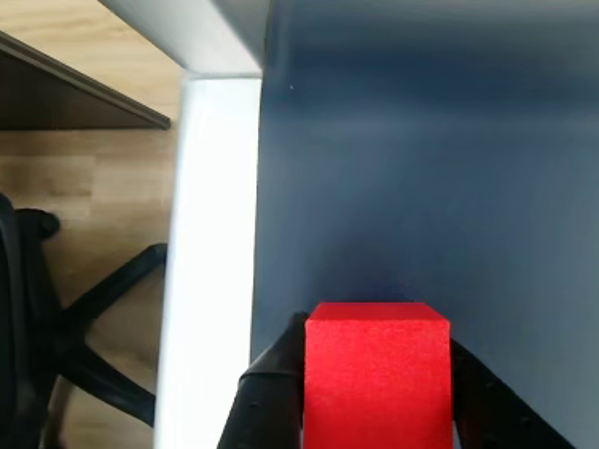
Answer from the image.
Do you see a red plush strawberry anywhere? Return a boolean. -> false
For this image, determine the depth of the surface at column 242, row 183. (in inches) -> 7.9 inches
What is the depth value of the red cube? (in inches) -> 4.7 inches
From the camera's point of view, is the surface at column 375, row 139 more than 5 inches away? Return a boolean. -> true
